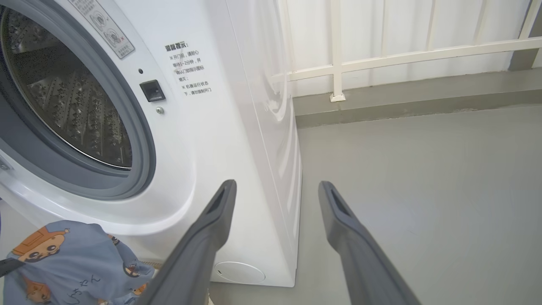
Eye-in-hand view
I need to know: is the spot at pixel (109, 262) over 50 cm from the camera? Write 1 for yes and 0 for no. 0
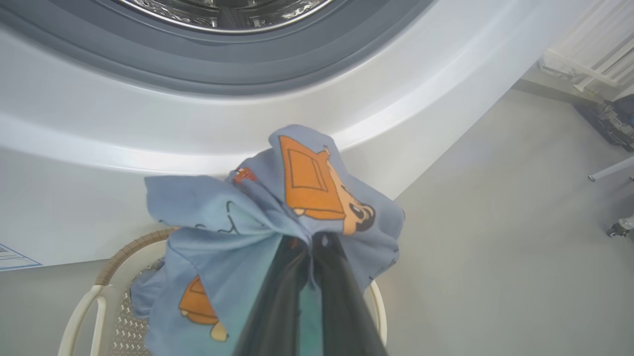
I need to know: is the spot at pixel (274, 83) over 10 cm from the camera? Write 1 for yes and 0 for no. 1
